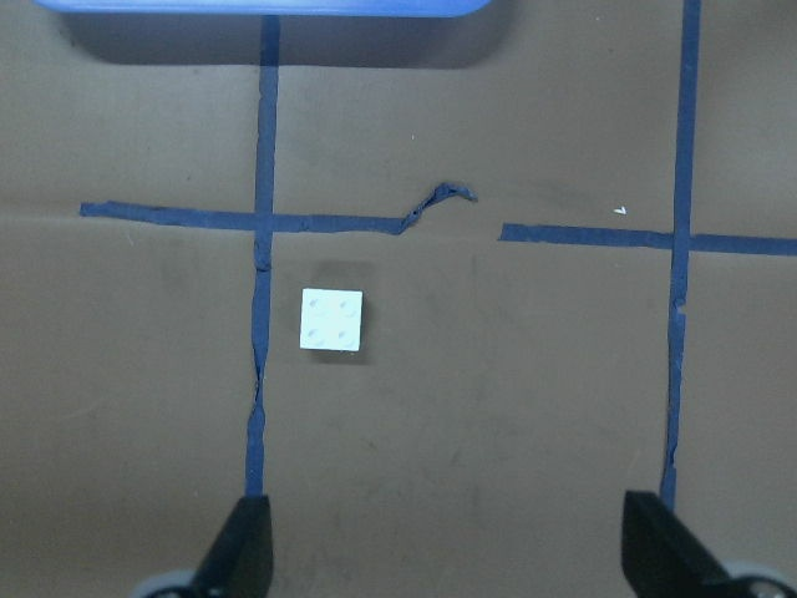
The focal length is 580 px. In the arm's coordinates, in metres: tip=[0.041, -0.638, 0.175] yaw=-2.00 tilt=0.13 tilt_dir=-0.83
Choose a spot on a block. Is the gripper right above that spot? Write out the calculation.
Block: at (330, 312)
Going straight down, the gripper lands at: (408, 402)
Error right in the image ≈ -0.042 m
Error up in the image ≈ 0.052 m
Image right, in the arm's axes = (cos(yaw), sin(yaw)) = (cos(-2.00), sin(-2.00)) = (-0.416, -0.909)
Image up, in the arm's axes = (-sin(yaw), cos(yaw)) = (0.909, -0.416)
Move = error right × image right + error up × image up = -0.042 × (-0.416, -0.909) + 0.052 × (0.909, -0.416) = (0.065, 0.017) m
New position = tip + move = (0.041, -0.638) + (0.065, 0.017) = (0.106, -0.621) m
Length of the move = √(0.065² + 0.017²) = 0.067 m
Lined up (within 0.02 m)? 0.067 ≥ 0.02, so no
